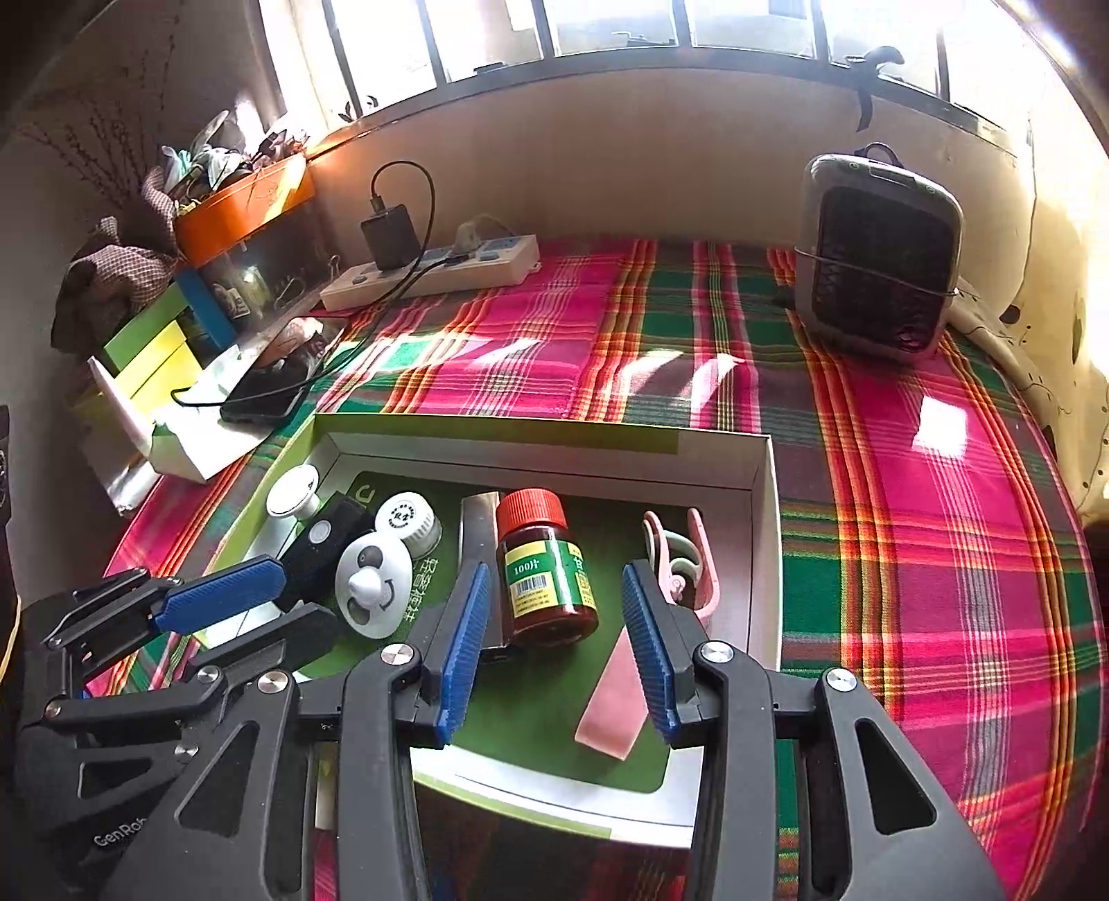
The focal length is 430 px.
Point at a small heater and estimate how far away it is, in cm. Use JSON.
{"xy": [879, 229], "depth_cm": 17.0}
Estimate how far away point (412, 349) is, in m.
0.319
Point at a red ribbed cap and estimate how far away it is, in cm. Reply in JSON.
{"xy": [533, 504], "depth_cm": 16.2}
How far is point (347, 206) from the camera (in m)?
0.490
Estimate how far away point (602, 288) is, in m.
0.338
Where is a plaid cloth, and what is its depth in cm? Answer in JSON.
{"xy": [656, 333], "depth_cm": 28.0}
